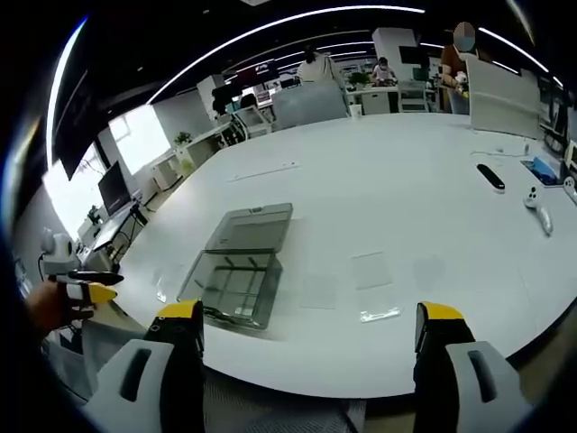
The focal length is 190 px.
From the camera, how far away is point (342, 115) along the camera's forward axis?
1147 mm

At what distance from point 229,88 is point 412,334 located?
457.8cm

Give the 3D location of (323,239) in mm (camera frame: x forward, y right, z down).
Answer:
(335, 35, 36)

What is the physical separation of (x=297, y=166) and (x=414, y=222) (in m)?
0.417

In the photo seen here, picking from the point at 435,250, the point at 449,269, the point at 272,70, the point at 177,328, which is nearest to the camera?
the point at 177,328

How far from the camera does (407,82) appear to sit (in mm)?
1972

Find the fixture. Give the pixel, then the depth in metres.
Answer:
(236,285), 0.302 metres

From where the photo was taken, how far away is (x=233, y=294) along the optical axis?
289mm

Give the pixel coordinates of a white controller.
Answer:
[538,208]

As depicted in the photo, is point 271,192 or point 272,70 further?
point 272,70

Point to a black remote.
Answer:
(490,176)

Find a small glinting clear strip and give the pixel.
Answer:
(380, 316)

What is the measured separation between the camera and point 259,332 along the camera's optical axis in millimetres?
229

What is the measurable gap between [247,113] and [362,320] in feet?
8.346

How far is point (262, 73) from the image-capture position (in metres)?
2.291

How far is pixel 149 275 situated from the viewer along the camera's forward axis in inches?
15.21

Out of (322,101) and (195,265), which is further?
(322,101)

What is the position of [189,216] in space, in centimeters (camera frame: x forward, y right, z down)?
(56.5, -38.6, -0.8)

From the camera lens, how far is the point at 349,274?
267mm

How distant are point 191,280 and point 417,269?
1.228ft

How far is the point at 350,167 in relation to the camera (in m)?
0.509
